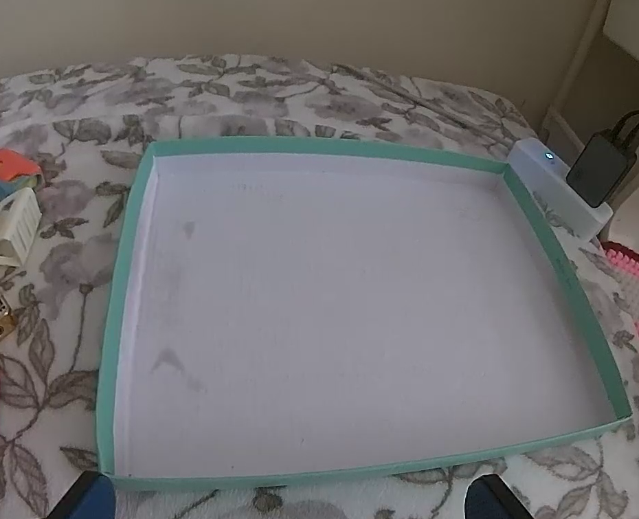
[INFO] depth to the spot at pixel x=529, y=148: 0.375 m.
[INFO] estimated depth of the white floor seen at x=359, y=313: 0.242 m.
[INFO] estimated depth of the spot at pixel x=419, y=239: 0.292 m.
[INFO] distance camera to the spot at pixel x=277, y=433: 0.189 m.
